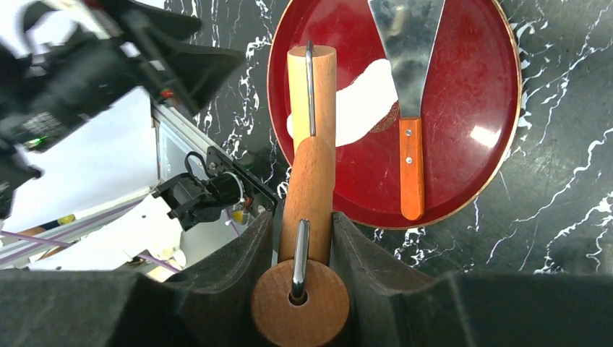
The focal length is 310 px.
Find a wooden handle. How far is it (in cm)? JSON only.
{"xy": [411, 157], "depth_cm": 33.7}
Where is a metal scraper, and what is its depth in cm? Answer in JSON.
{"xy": [407, 18], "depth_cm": 31.0}
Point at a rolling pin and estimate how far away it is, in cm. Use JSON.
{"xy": [301, 319], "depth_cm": 8.8}
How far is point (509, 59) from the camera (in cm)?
26.6
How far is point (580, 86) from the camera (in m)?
0.246
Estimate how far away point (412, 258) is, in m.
0.404
